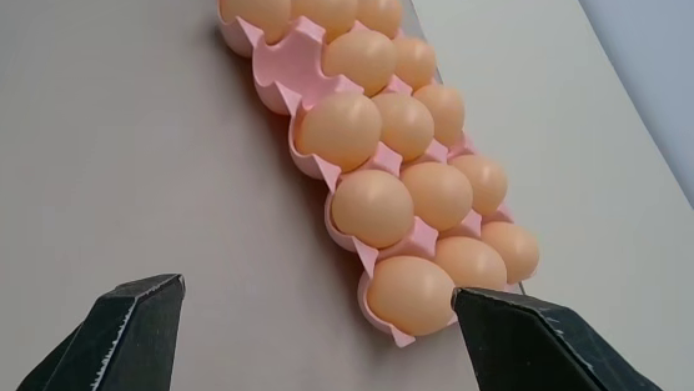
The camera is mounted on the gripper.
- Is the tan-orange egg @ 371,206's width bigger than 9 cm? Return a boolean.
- False
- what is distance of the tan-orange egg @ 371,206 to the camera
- It's about 24.4 cm away.
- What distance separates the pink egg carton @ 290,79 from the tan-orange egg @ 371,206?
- I get 9.8 cm.
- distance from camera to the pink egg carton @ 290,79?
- I'd say 28.5 cm.
